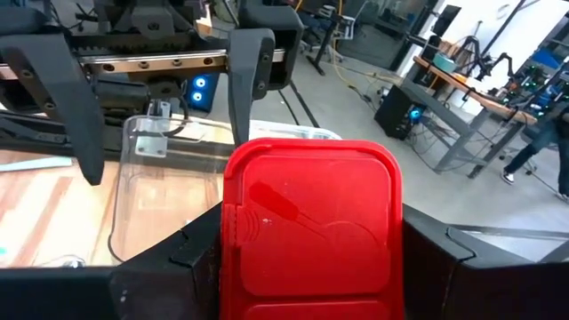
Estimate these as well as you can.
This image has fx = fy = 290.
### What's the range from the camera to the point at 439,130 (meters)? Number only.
3.341

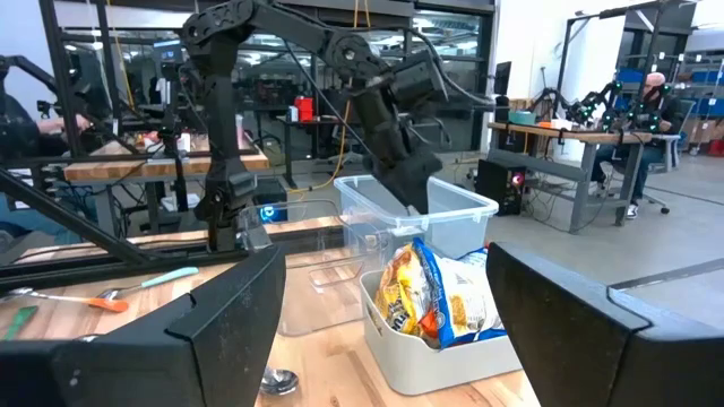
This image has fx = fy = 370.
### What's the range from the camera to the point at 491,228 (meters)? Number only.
3.188

